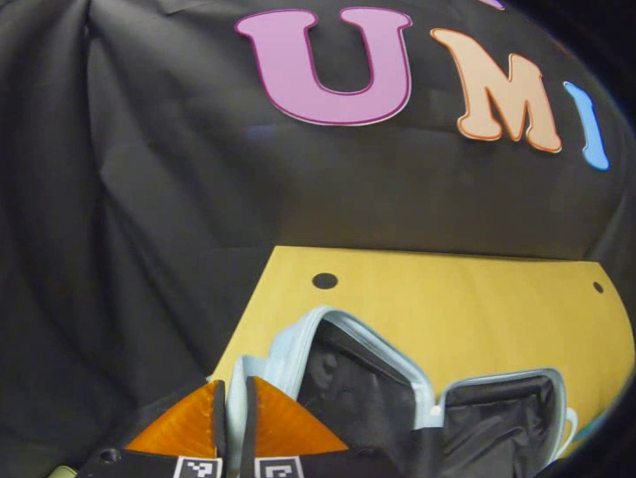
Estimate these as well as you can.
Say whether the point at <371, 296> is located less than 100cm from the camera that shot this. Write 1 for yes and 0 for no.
1
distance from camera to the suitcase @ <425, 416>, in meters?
It's about 0.249m away.
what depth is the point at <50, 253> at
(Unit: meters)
0.373m.
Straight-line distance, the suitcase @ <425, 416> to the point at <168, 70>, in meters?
0.795m
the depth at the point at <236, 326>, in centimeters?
The depth is 85.1cm.
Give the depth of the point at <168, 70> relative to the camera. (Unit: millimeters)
The camera is 439mm from the point at <168, 70>.
